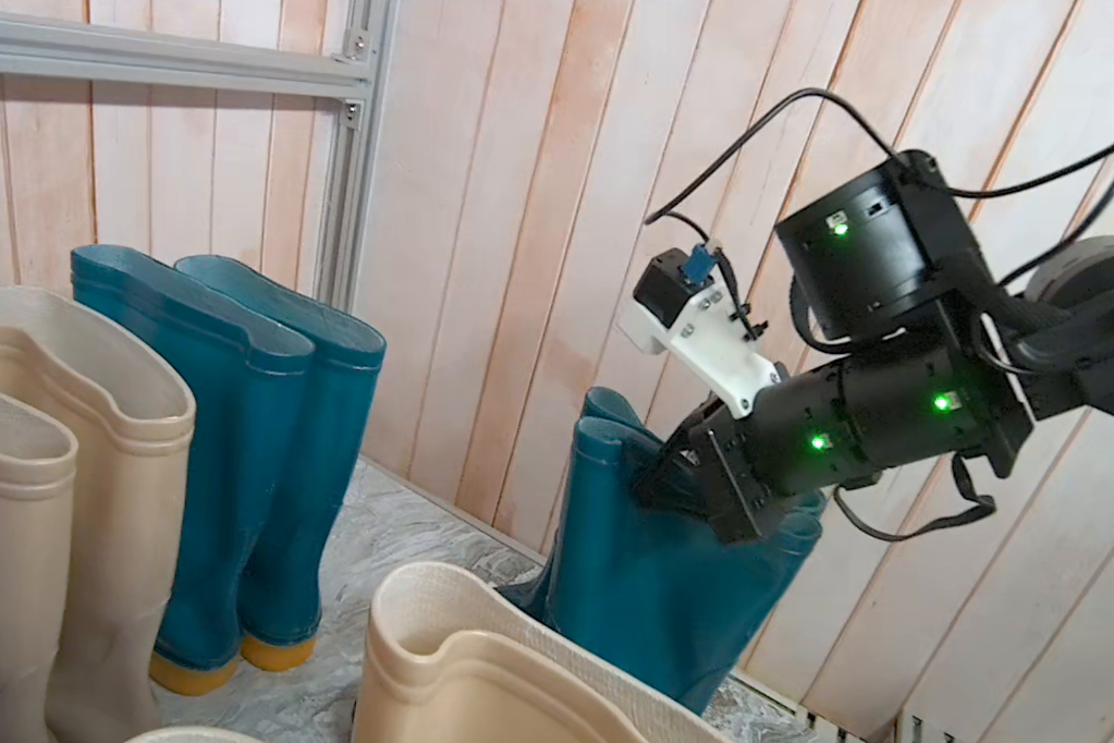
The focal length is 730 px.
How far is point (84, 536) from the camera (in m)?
0.373
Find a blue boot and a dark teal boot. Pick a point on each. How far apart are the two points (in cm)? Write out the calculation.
Blue boot: pixel (661, 596), depth ~ 46.1 cm
Dark teal boot: pixel (241, 361), depth ~ 42.3 cm
Gap across the image ~ 28.4 cm
Depth gap = 46.1 - 42.3 = 3.8 cm
Distance = sqrt(gap across the image**2 + depth gap**2) = sqrt(28.4**2 + 3.8**2) = 28.7 cm
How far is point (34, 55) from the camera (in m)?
0.479
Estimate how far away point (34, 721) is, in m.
0.377
